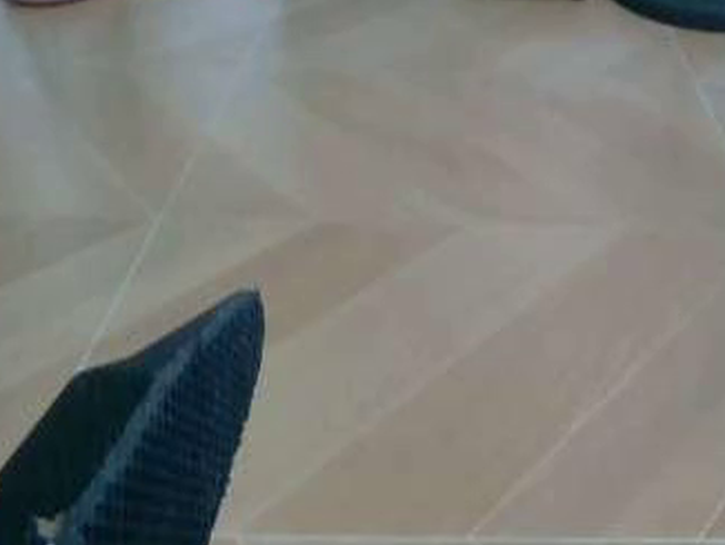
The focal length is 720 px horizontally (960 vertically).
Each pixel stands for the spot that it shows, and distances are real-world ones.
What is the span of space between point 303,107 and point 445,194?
31.9 cm

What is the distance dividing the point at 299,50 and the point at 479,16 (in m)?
0.372

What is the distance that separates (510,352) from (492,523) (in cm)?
18.5

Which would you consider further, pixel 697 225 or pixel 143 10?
pixel 143 10

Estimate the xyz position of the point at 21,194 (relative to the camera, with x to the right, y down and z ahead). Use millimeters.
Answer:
(-449, -77, 1063)

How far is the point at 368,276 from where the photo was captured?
2.884ft

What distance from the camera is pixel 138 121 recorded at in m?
1.198

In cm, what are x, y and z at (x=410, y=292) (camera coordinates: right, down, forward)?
(6.0, 1.8, 85.5)

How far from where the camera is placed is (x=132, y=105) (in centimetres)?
124.1

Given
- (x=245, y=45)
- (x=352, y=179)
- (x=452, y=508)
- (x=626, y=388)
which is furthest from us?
(x=245, y=45)

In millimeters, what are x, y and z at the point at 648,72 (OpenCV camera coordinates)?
(519, -275, 1247)

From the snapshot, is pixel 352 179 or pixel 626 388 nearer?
pixel 626 388

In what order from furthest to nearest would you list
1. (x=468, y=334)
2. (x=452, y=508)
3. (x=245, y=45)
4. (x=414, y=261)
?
(x=245, y=45)
(x=414, y=261)
(x=468, y=334)
(x=452, y=508)

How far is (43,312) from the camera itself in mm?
879

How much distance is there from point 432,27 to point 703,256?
2.385 feet

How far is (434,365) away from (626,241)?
31.2 cm

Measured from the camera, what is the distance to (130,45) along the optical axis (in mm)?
1411

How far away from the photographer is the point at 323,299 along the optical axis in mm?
858

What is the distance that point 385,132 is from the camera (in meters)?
1.130

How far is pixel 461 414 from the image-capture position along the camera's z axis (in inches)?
28.08

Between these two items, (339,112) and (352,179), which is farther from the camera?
(339,112)

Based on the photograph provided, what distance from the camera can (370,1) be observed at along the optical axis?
154.3cm

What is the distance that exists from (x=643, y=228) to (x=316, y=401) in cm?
47.3
